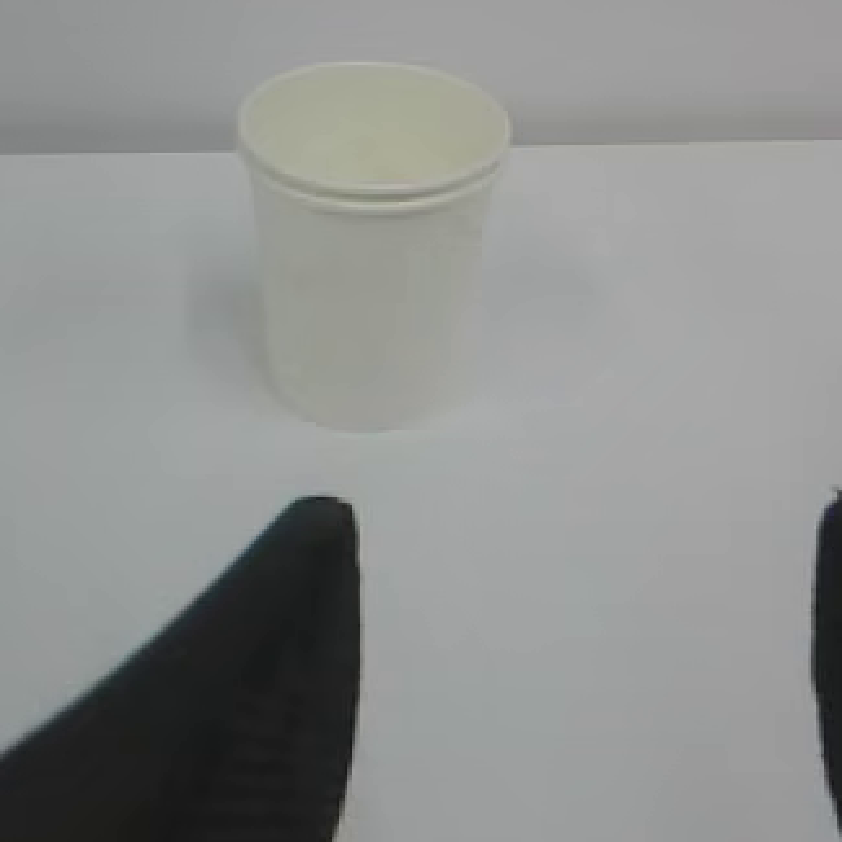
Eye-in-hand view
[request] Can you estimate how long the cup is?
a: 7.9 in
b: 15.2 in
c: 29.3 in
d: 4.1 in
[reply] d
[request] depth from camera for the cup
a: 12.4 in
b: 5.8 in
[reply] a
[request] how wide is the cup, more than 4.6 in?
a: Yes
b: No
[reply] b
